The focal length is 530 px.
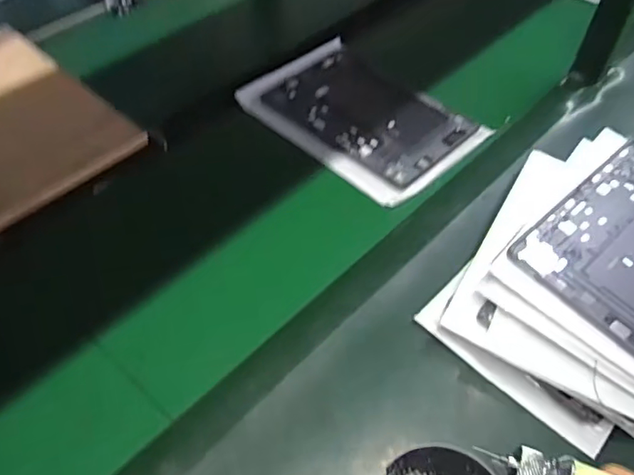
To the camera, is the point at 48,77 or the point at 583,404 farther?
the point at 48,77

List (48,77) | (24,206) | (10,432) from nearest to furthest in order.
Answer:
(10,432), (24,206), (48,77)

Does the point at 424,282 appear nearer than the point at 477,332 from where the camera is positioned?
No

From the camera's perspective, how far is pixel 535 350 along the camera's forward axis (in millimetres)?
470

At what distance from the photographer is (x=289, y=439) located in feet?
1.473

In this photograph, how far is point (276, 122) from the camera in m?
0.719

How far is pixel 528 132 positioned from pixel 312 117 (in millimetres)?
284

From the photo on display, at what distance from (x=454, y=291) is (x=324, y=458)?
0.678 feet

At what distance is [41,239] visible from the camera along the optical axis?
602 millimetres

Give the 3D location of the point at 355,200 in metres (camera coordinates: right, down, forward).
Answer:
(0.046, -0.041, 0.633)

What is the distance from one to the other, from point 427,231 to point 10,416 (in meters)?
0.440

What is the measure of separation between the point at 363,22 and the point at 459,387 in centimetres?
60.9

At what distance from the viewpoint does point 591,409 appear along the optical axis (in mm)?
454

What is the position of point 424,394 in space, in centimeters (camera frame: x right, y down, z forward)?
(10.1, 14.8, 48.3)

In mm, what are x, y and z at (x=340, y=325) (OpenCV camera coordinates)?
(24, 88, 518)

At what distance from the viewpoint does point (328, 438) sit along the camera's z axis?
45.4cm

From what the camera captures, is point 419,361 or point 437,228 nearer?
point 419,361

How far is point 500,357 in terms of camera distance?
476 millimetres

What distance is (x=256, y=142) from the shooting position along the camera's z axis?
2.278ft

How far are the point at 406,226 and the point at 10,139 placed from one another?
0.450 meters

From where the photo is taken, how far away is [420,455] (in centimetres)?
43.1

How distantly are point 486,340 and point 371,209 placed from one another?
0.696ft

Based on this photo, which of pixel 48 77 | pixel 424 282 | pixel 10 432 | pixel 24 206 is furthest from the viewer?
pixel 48 77
